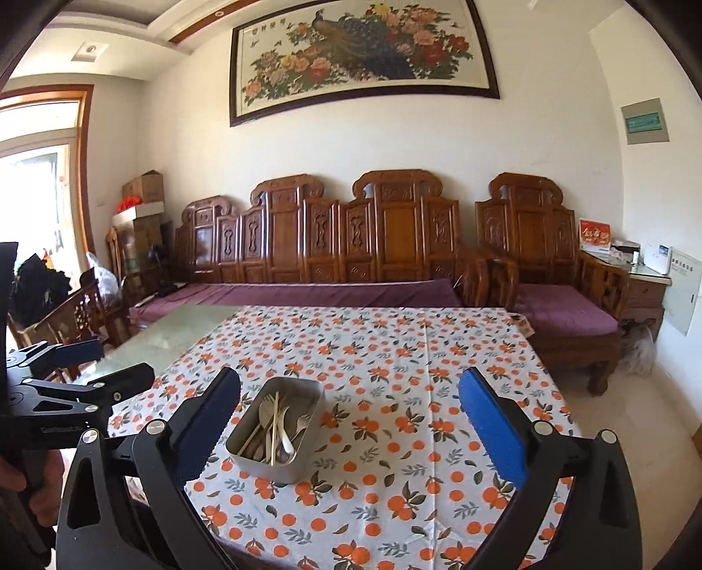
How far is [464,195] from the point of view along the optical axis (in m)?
1.409

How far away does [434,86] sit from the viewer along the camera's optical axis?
119.0 centimetres

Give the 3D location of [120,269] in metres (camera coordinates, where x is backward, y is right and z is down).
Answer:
(-1.474, -1.706, -0.194)

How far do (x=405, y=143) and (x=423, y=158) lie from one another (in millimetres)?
139

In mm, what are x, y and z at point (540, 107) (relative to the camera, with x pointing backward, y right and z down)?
(-1064, 1207, -1192)

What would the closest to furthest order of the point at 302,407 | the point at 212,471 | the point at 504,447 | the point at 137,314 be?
the point at 504,447 < the point at 212,471 < the point at 302,407 < the point at 137,314

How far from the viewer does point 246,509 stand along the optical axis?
28.0cm

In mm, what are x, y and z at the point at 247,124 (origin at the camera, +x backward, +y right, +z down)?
(-1518, -717, -1203)

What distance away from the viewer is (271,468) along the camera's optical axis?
31.5 centimetres

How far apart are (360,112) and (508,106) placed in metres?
0.940

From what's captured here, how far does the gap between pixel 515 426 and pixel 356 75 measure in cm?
183.8

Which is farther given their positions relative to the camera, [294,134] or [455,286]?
[294,134]

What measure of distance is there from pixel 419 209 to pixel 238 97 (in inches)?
59.40

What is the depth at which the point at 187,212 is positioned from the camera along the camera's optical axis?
180.3 centimetres

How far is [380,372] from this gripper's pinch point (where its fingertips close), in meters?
0.491

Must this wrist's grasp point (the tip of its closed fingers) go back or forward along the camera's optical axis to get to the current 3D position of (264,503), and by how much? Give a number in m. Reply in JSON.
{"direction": "forward", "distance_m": 0.165}

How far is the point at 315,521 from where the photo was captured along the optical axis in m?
0.271

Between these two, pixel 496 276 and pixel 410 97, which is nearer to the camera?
pixel 496 276

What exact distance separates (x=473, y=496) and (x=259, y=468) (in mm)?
314

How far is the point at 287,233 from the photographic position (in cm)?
164.1

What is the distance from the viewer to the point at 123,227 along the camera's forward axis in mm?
1530

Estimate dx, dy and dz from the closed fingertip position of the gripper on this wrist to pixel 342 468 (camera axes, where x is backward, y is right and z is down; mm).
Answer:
(-232, -11, 233)

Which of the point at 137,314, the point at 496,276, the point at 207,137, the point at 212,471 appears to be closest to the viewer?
the point at 212,471

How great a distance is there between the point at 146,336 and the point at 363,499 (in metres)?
0.962

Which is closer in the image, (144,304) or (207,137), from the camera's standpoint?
(144,304)

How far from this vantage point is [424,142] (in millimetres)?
1359

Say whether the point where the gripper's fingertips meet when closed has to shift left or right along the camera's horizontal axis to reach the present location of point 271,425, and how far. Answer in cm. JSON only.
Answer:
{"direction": "left", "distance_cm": 14.1}
